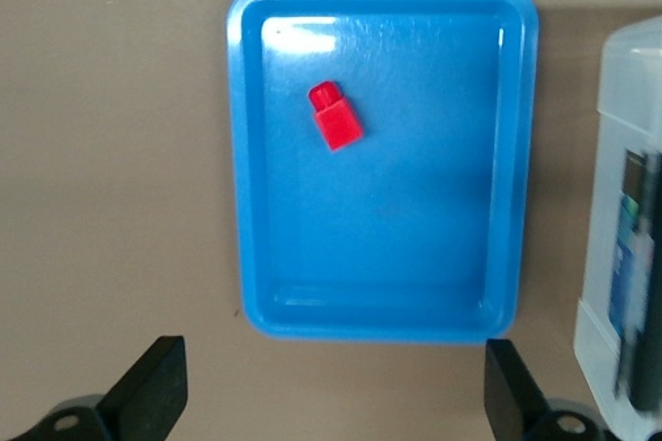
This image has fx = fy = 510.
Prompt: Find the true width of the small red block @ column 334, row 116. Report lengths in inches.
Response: About 1.4 in

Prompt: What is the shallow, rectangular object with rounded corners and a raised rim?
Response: It is a tray.

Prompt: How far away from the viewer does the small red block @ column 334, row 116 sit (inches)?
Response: About 17.6 in

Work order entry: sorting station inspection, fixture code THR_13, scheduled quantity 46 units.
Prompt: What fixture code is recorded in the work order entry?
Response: THR_13

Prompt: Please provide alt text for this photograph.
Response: A small red object rests in a blue tray on a tan surface, with dark gripper fingers at the lower edge and a translucent container at the right.

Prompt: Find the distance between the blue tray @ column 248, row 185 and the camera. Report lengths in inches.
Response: About 18.5 in

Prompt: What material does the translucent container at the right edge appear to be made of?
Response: Clear plastic

